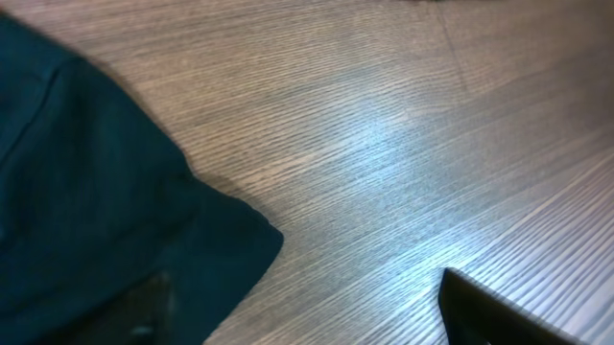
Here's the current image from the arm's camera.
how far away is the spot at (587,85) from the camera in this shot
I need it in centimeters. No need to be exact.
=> roughly 35 centimeters
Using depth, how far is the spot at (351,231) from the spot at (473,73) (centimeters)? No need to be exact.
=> roughly 19 centimeters
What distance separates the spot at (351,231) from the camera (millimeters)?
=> roughly 217 millimeters
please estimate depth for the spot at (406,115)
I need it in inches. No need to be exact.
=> roughly 10 inches
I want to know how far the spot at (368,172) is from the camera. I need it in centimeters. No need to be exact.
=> roughly 23 centimeters
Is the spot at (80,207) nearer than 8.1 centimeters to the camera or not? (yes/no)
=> no
